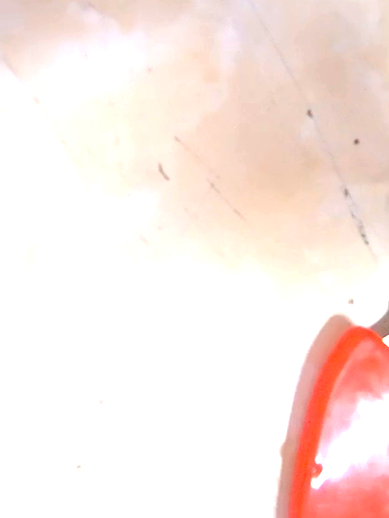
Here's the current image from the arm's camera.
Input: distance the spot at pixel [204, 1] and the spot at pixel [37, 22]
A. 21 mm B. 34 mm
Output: B.
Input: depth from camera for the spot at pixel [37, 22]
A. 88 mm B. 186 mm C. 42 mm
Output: A.
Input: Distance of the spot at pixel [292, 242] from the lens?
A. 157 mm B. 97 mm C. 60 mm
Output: B.
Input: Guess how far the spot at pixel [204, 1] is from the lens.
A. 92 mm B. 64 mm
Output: A.
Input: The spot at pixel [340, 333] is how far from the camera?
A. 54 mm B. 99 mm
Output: B.
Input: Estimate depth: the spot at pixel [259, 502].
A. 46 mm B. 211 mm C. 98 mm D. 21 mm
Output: C.
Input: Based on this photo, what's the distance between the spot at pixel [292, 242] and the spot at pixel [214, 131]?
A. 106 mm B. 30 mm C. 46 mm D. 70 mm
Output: B.
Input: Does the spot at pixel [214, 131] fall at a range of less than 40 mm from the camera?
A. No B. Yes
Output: A.
